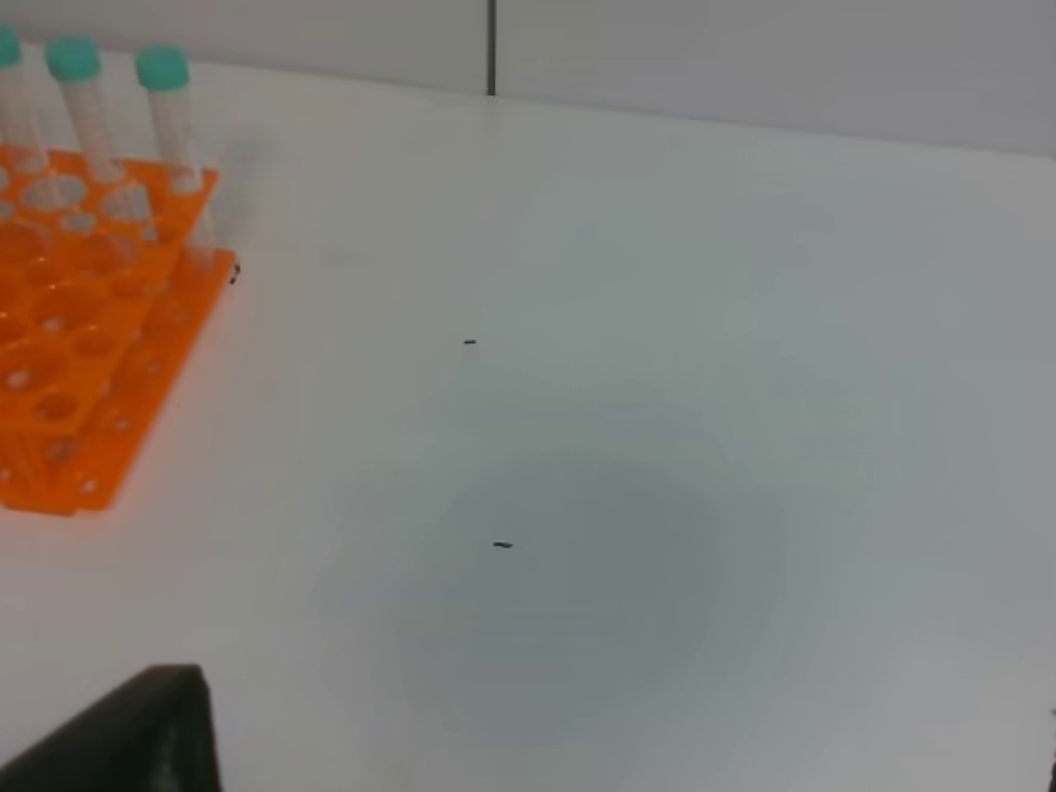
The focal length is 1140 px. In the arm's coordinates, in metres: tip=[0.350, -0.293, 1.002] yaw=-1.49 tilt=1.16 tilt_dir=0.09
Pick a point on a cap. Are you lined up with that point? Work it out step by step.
Cap: at (70, 57)
Spot straight below the gripper: below the image
Offset right in the image ≈ -0.206 m
Offset up in the image ≈ 0.376 m
Image right, in the arm's axes = (cos(yaw), sin(yaw)) = (cos(-1.49), sin(-1.49)) = (0.081, -0.997)
Image up, in the arm's axes = (-sin(yaw), cos(yaw)) = (0.997, 0.081)
Move = offset right · image right + offset up · image up = -0.206 · (0.081, -0.997) + 0.376 · (0.997, 0.081) = (0.358, 0.236) m
New position = tip + move = (0.350, -0.293) + (0.358, 0.236) = (0.708, -0.057) m
Length of the move = √(0.358² + 0.236²) = 0.429 m
Lined up (within 0.02 m)? 0.429 ≥ 0.02, so no
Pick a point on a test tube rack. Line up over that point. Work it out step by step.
Test tube rack: at (104, 295)
Spot straight below the gripper: below the image
Offset right in the image ≈ -0.197 m
Offset up in the image ≈ 0.317 m
Image right, in the arm's axes = (cos(yaw), sin(yaw)) = (cos(-1.49), sin(-1.49)) = (0.081, -0.997)
Image up, in the arm's axes = (-sin(yaw), cos(yaw)) = (0.997, 0.081)
Move = offset right · image right + offset up · image up = -0.197 · (0.081, -0.997) + 0.317 · (0.997, 0.081) = (0.300, 0.222) m
New position = tip + move = (0.350, -0.293) + (0.300, 0.222) = (0.650, -0.071) m
Length of the move = √(0.300² + 0.222²) = 0.373 m
Lined up to begin with (within 0.02 m)? 0.373 ≥ 0.02, so no
